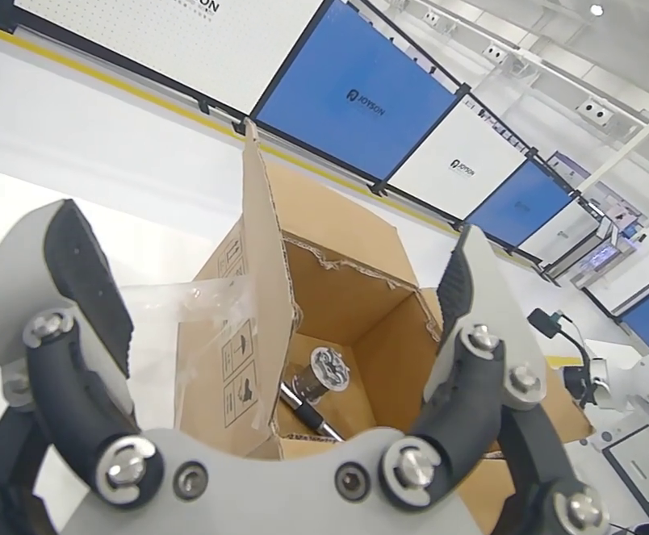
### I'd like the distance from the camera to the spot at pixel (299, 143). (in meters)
That's 2.819 m.

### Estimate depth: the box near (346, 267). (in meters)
Approximately 0.519 m.

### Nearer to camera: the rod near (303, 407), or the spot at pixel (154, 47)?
That's the rod near (303, 407).

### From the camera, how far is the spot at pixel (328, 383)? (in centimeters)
49.0 cm.

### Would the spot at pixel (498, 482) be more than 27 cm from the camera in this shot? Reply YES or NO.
YES

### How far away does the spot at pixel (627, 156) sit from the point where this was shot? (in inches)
Depth: 268.6 in.

